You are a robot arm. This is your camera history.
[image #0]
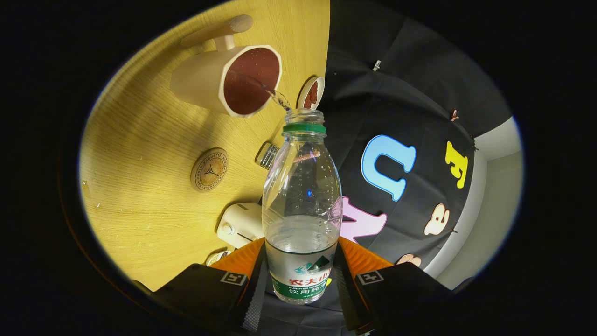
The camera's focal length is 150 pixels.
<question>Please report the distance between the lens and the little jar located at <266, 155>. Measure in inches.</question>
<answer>16.2 inches</answer>
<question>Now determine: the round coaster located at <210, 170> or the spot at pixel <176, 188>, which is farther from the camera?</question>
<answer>The round coaster located at <210, 170></answer>
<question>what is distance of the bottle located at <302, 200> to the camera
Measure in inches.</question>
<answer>3.7 inches</answer>
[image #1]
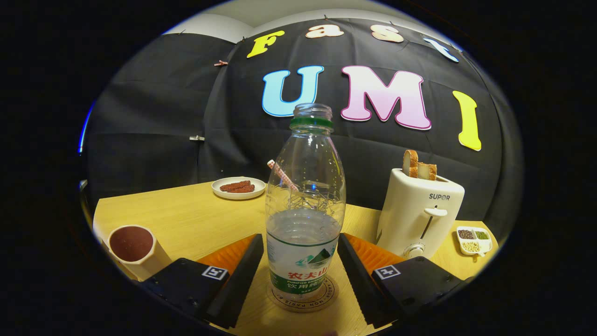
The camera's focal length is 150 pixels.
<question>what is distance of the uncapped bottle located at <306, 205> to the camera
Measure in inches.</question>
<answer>4.1 inches</answer>
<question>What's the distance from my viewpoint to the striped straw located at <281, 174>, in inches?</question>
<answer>4.3 inches</answer>
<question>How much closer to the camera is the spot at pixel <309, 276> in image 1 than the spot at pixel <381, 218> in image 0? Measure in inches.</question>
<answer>21.5 inches</answer>
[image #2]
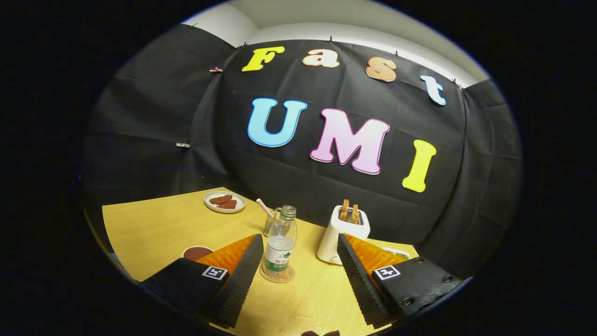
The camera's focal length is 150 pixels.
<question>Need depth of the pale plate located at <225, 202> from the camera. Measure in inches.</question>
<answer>25.2 inches</answer>
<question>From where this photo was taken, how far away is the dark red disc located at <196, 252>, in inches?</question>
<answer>8.2 inches</answer>
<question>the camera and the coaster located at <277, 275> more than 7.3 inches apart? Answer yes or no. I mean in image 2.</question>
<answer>Yes</answer>
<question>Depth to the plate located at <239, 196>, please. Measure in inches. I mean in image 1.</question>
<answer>17.7 inches</answer>
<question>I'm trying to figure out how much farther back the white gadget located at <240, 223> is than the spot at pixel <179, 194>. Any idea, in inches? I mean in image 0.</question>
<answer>5.6 inches</answer>
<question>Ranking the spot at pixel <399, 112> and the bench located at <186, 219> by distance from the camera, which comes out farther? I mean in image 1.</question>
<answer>The spot at pixel <399, 112></answer>
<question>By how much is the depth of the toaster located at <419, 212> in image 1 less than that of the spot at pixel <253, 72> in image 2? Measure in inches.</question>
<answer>25.2 inches</answer>
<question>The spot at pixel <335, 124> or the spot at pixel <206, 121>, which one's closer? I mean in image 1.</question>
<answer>The spot at pixel <335, 124></answer>
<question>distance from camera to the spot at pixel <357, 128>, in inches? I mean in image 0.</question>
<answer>28.1 inches</answer>
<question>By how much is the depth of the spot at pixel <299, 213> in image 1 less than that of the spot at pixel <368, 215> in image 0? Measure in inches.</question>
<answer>21.7 inches</answer>
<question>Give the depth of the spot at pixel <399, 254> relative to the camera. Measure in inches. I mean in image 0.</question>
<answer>24.6 inches</answer>
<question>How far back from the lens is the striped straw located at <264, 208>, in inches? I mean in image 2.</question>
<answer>18.2 inches</answer>
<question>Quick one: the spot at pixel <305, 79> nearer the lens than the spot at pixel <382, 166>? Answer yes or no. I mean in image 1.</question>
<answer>No</answer>
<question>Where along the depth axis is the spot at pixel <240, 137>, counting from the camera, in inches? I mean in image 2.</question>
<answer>32.7 inches</answer>
